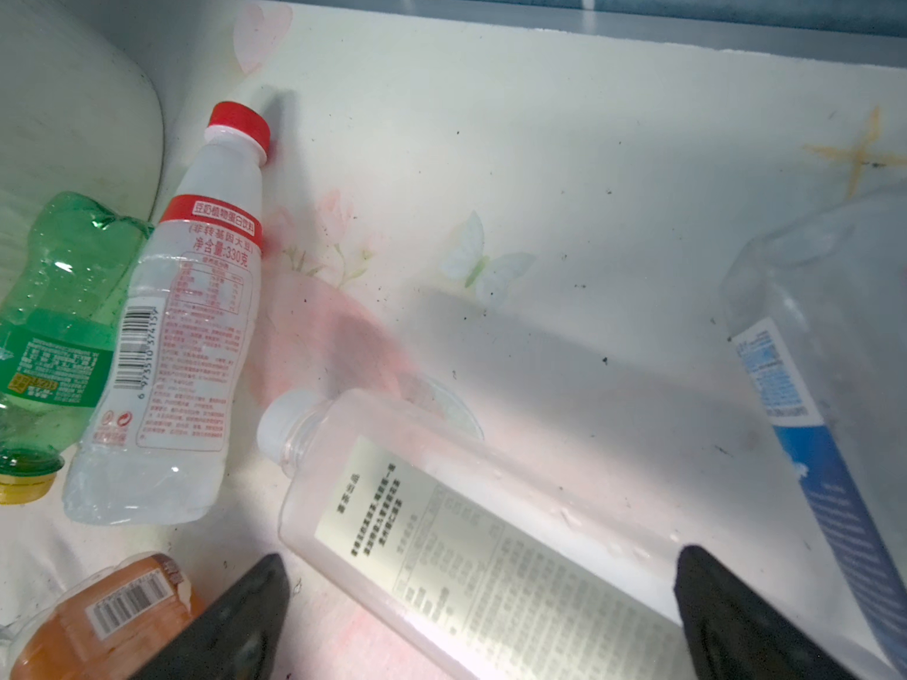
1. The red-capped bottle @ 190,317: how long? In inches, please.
7.9 inches end to end.
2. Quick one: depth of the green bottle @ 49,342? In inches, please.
7.9 inches from the camera.
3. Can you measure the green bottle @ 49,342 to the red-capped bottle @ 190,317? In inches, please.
About 3.4 inches apart.
